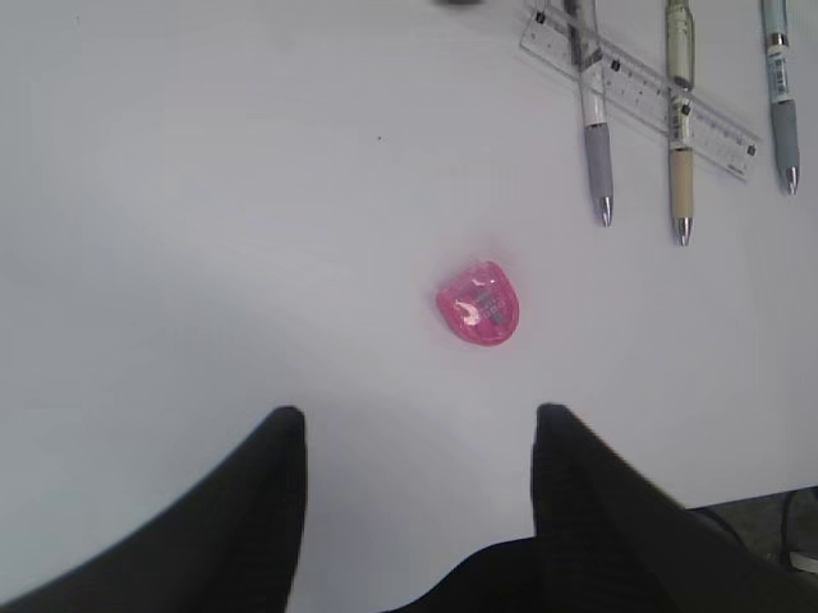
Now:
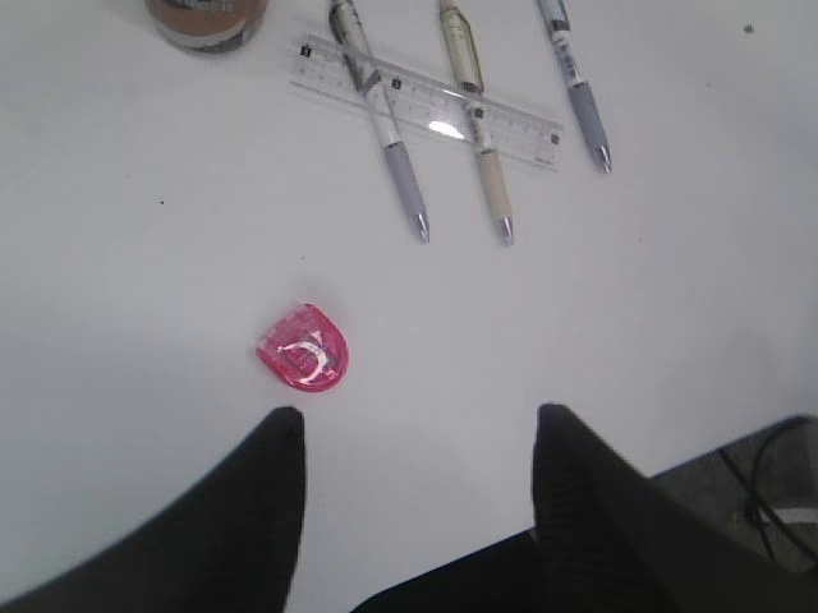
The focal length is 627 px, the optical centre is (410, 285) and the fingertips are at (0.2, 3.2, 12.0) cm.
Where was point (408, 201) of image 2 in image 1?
[598, 182]
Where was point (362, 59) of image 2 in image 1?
[588, 35]
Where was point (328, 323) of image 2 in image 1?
[505, 282]
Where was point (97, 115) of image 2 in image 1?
[343, 46]
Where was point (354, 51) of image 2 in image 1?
[582, 26]
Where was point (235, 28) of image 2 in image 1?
out of view
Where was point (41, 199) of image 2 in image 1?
[282, 121]
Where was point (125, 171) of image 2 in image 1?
[356, 105]
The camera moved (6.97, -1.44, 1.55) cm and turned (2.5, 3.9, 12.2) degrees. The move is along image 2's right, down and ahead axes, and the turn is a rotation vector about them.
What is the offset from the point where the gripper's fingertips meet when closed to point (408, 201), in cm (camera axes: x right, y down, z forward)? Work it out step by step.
In image 1: (598, 182)
Lens distortion: small
With the camera's turn undone = (598, 182) rotated by (-2.5, -3.9, -12.2) degrees = (529, 179)
Disparity in x = 529 - 408 = 121 px
Pixels from centre = 529 - 410 = 119 px
Depth = (focal length * move right - pixels from centre * move ahead) / disparity = (627 * 6.97 - 119 * 1.55) / 121 = (4370.19 - 184.45) / 121 = 4185.74 / 121 = 34.6 cm
Right of the camera = (x - centre x) * depth / focal length = (408 - 410) * 34.6 / 627 = -0.1 cm
Down from the camera = (y - centre y) * depth / focal length = (201 - 285) * 34.6 / 627 = -4.6 cm
Offset = (right, down, depth) - fingertips = (-0.1, -4.6, 34.6) - (0.2, 3.2, 12.0) = (-0.3, -7.8, 22.6) cm
If I closed now, would that point be between the fingertips? no
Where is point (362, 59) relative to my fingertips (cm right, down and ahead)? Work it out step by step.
In image 1: (588, 35)
Lens distortion: small
With the camera's turn undone = (588, 35) rotated by (-2.5, -3.9, -12.2) degrees = (489, 43)
Disparity in x = 489 - 362 = 127 px
Pixels from centre = 489 - 410 = 79 px
Depth = (focal length * move right - pixels from centre * move ahead) / disparity = (627 * 6.97 - 79 * 1.55) / 127 = (4370.19 - 122.45) / 127 = 4247.74 / 127 = 33.4 cm
Right of the camera = (x - centre x) * depth / focal length = (362 - 410) * 33.4 / 627 = -2.6 cm
Down from the camera = (y - centre y) * depth / focal length = (59 - 285) * 33.4 / 627 = -12.0 cm
Offset = (right, down, depth) - fingertips = (-2.6, -12.0, 33.4) - (0.2, 3.2, 12.0) = (-2.8, -15.2, 21.4) cm
If I closed now, would that point be between the fingertips? no
